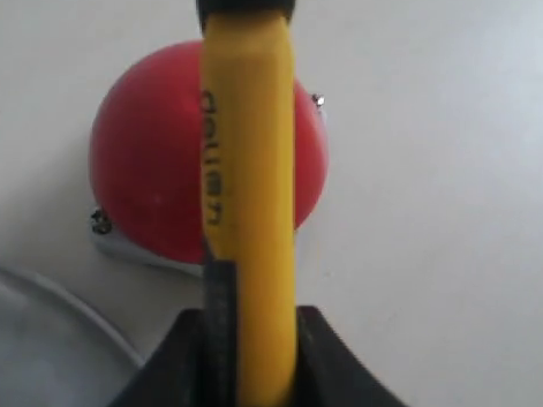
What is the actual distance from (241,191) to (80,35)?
232mm

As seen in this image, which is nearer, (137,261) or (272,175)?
(272,175)

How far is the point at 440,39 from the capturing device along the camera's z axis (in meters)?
0.293

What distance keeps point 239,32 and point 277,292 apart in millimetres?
37

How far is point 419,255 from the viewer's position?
244 millimetres

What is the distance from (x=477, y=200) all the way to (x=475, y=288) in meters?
0.041

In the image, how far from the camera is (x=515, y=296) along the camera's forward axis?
24.0cm

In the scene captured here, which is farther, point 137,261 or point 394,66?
point 394,66

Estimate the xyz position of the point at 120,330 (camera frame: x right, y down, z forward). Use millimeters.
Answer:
(-59, 49, 218)

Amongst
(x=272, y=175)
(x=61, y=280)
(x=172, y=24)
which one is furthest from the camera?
(x=172, y=24)

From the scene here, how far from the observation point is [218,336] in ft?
0.280

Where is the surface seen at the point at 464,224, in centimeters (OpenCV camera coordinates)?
(8.3, 0.9, 25.1)

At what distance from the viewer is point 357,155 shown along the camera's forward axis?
10.26 inches

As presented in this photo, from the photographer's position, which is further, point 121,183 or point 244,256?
point 121,183

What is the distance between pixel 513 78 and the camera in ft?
0.939

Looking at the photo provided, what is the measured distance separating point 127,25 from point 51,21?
3.8 cm

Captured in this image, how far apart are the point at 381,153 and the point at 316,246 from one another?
55 millimetres

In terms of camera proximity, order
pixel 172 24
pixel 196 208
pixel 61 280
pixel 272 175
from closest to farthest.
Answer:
pixel 272 175, pixel 196 208, pixel 61 280, pixel 172 24

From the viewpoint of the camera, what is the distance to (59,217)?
0.236 metres

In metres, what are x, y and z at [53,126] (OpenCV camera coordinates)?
(-0.099, -0.035, 0.253)

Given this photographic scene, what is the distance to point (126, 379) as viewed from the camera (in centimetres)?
20.0

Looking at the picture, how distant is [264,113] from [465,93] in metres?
0.229

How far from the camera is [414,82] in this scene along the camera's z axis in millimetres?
280
